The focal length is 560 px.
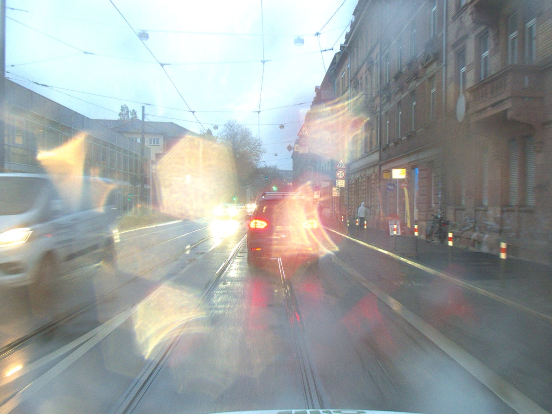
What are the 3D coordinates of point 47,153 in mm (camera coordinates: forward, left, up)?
(32230, 13066, 2940)

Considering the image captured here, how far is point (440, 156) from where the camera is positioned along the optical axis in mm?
22865

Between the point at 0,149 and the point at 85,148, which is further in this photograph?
the point at 85,148

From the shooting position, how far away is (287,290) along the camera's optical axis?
13.1 metres

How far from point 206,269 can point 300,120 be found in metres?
23.3

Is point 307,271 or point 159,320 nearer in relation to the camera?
point 159,320

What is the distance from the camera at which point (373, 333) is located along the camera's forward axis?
6.69 meters

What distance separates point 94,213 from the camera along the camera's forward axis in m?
11.0

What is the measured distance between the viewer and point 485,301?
1008 cm

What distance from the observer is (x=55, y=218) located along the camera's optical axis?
30.8ft

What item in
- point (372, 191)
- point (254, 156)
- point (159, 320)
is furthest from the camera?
point (372, 191)

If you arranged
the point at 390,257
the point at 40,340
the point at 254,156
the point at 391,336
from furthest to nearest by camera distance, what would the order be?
1. the point at 254,156
2. the point at 390,257
3. the point at 40,340
4. the point at 391,336

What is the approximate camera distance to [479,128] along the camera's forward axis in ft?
55.5

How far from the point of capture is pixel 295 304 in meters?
13.0

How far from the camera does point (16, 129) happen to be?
28386 millimetres

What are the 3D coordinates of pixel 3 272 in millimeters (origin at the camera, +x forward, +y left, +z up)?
(8391, 4031, -919)

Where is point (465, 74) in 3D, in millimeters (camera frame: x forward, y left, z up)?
(20989, -7206, 4798)

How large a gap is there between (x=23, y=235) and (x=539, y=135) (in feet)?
40.5

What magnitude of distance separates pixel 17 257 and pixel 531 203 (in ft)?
43.1

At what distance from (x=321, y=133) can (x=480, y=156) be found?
16.9 metres

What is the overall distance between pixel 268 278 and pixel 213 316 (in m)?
5.28

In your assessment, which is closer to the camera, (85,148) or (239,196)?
(239,196)

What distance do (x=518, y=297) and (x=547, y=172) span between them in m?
5.91
